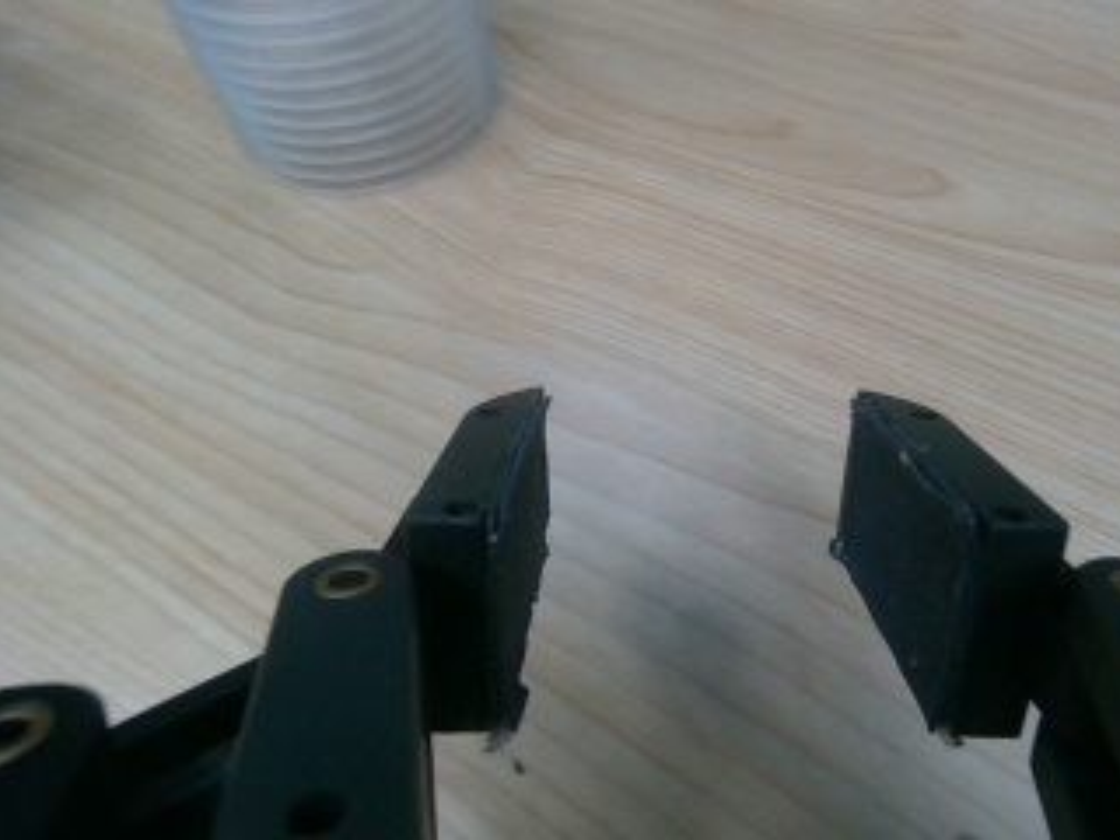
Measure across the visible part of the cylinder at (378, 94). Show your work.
Actual span ≈ 6.5 cm
Opposite edges: (215, 94), (495, 94)
Span in pixels = 495 − 215 = 280 px
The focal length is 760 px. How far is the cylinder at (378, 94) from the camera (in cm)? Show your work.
Distance from the camera = focal length × actual span / span in pixels = 760 × 6.5 / 280 = 17.6 cm
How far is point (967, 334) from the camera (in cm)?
16.0
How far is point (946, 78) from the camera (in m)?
0.207
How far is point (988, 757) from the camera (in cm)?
11.7
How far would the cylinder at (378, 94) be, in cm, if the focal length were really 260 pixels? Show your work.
Distance from the camera = focal length × actual span / span in pixels = 260 × 6.5 / 280 = 6.0 cm
